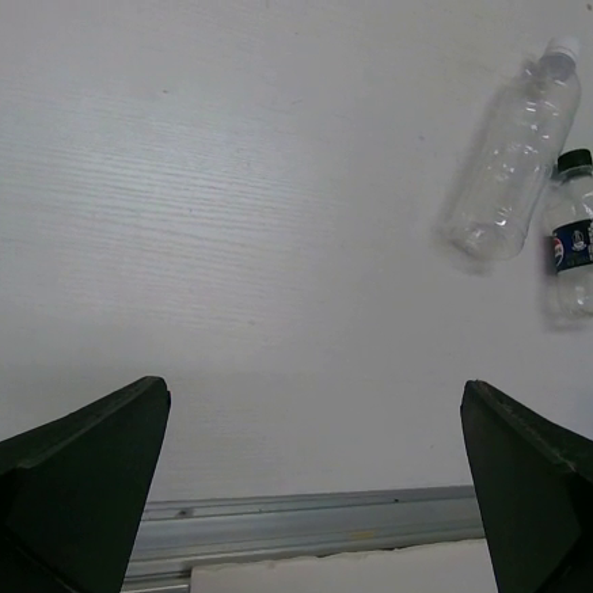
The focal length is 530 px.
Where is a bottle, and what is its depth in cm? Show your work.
Location: (508, 175)
Edge pixels: (473, 257), (564, 38)
Span in pixels = √((564 - 473)² + (257 - 38)²) = 237 px
Actual span ≈ 21.0 cm
Distance from the camera = focal length · actual span / span in pixels = 530 · 21.0 / 237 = 47.0 cm
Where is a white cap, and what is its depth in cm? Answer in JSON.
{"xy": [567, 44], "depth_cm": 46.5}
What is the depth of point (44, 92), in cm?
34.8
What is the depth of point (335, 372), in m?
0.43
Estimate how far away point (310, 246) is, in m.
0.42
